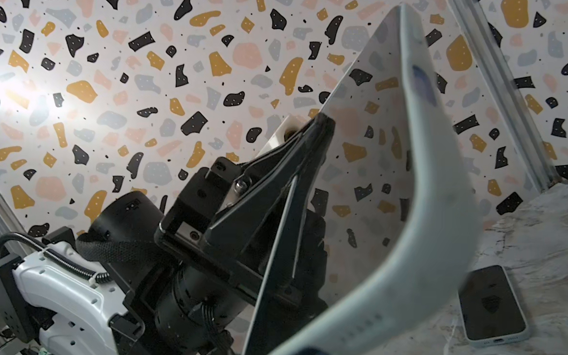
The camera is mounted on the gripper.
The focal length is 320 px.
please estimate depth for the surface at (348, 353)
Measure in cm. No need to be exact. 6 cm
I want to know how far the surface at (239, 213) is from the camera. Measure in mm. 163 mm
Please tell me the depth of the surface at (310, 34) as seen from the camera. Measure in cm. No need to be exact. 71 cm
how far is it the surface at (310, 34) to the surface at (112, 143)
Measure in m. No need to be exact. 0.47 m
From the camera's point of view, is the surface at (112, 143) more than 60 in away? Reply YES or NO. NO
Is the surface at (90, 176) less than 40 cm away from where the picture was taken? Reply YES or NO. NO
